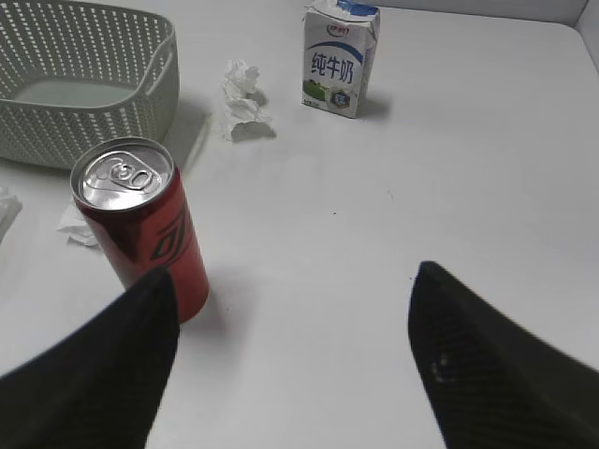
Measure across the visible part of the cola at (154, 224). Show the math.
Physical span ≈ 5.4 cm
Opposite edges: (105, 254), (187, 205)
Span in pixels = √((187 - 105)² + (254 - 205)²) = 96 px
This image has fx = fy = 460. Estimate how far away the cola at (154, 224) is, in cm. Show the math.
Distance = focal length × physical span / span in pixels = 460 × 5.4 / 96 = 25.9 cm
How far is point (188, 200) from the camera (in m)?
0.42
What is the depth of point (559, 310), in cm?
35.0
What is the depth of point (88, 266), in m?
0.38
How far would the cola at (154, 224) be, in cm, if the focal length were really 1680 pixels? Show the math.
Distance = focal length × physical span / span in pixels = 1680 × 5.4 / 96 = 94.5 cm
